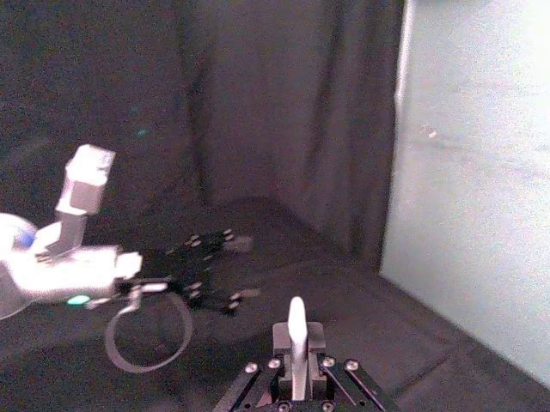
Compute the depth of the spot at pixel x=494, y=312 in camera coordinates. (in inches) Roughly is fine. Don't use digits.
Answer:
twenty-nine inches
Give the depth of the spot at pixel x=177, y=267 relative to the camera. (in inches) Roughly is fine. Don't use digits.
Answer:
fifteen inches
Please give distance of the spot at pixel x=494, y=312 from the spot at pixel x=130, y=144. (in inches) Roughly is fine. Don't use digits.
Answer:
thirty-four inches
The spot at pixel x=390, y=16 is how far from the camera? (in inches) Roughly is fine. Don't use digits.
Answer:
twenty-nine inches
how much deeper in the frame is the spot at pixel x=281, y=47 than the spot at pixel x=222, y=394
(in inches) Roughly is fine. Don't use digits.
Answer:
fifteen inches
Estimate depth: the spot at pixel x=130, y=144. (in inches) Roughly is fine. Don't use digits.
Answer:
twenty-nine inches
